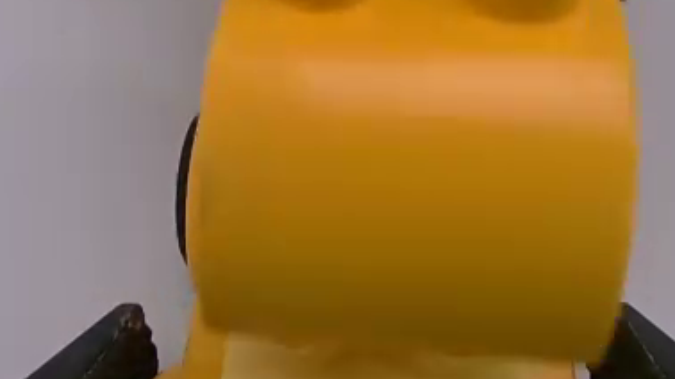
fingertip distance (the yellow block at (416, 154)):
2 inches
